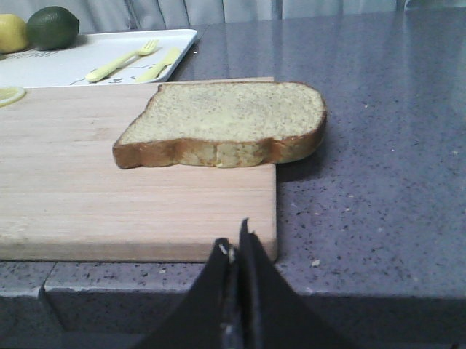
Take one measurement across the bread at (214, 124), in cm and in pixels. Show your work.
Real size ≈ 13.9 cm
Edges: (129, 125), (325, 123)
Size in the image = √((325 − 129)² + (125 − 123)²) = 196 px
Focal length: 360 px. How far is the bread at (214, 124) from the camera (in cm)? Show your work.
Depth = focal length × real size ÷ size in the image = 360 × 13.9 ÷ 196 = 25.5 cm
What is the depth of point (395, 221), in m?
0.206
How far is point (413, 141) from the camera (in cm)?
27.8
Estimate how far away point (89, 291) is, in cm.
18.1
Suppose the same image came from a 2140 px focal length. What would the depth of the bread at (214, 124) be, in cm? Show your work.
Depth = focal length × real size ÷ size in the image = 2140 × 13.9 ÷ 196 = 151.8 cm
